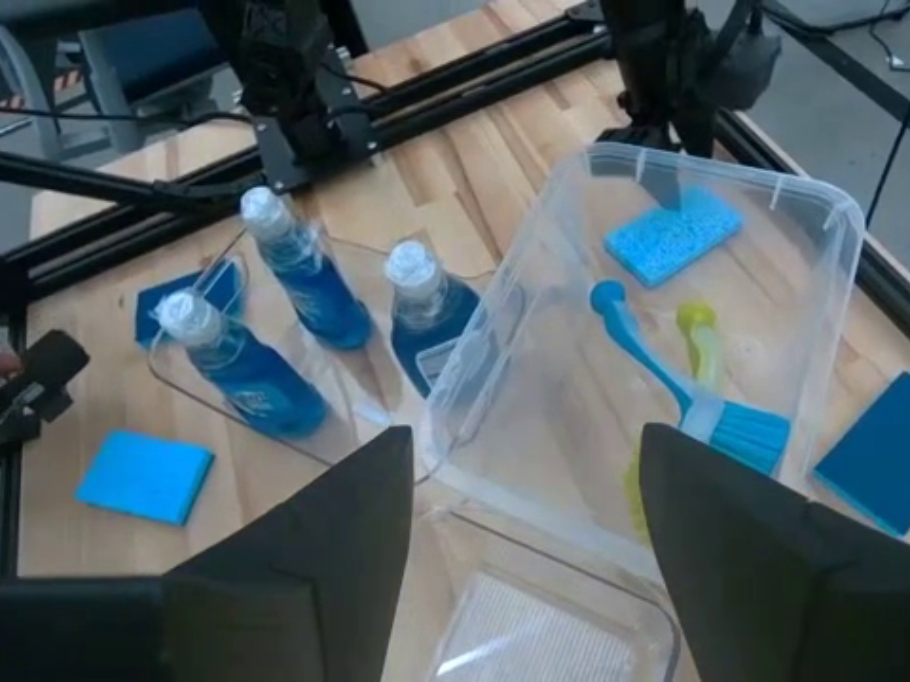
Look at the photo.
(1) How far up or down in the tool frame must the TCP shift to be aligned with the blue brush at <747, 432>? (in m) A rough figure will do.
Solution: 0.08 meters down
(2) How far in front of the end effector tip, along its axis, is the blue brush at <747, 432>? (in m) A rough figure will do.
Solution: about 0.16 meters
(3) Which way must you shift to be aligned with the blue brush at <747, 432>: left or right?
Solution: right
